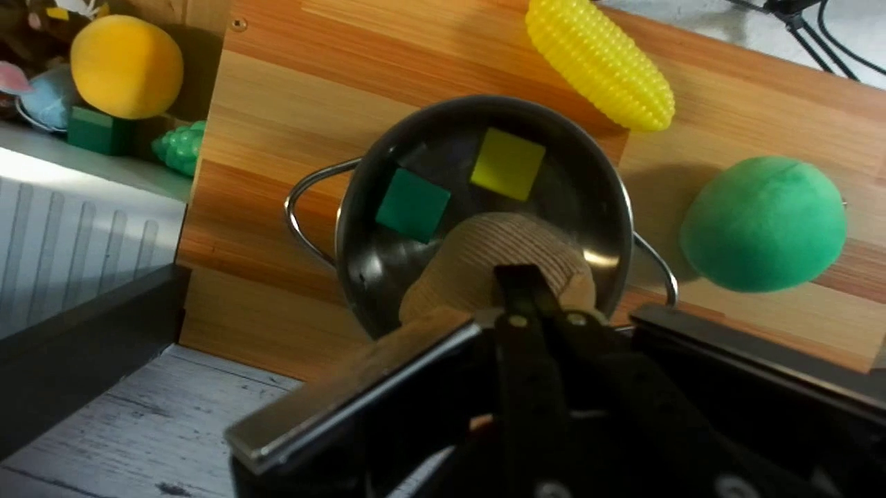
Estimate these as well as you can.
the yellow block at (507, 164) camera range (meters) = 0.233
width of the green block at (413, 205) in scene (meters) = 0.027
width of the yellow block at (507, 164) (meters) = 0.029
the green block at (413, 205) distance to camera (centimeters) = 22.9
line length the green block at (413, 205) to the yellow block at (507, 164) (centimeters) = 4.7
